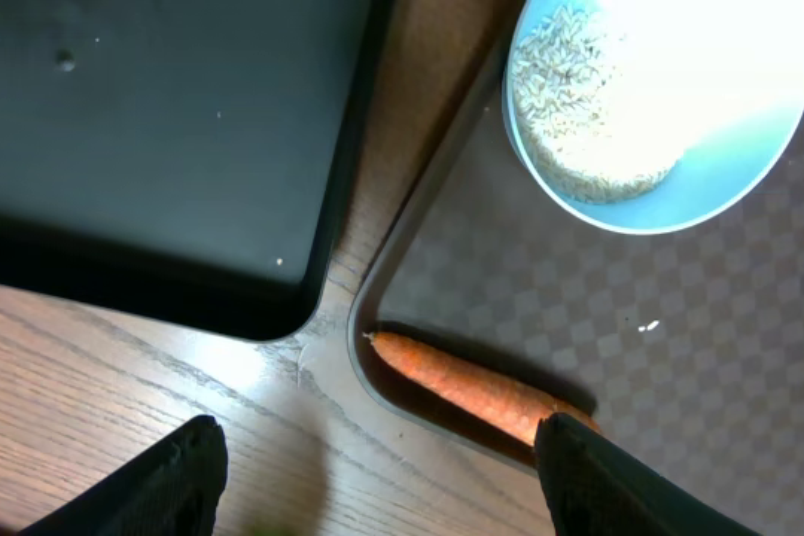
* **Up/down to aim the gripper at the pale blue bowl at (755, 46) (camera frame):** up
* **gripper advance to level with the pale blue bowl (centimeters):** 14.6
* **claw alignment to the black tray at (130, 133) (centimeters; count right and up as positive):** -11.2, 3.1
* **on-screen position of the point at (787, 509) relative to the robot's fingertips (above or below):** below
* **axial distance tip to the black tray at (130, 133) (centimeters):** 15.2
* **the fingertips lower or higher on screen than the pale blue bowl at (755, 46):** lower
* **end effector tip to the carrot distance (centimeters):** 15.7
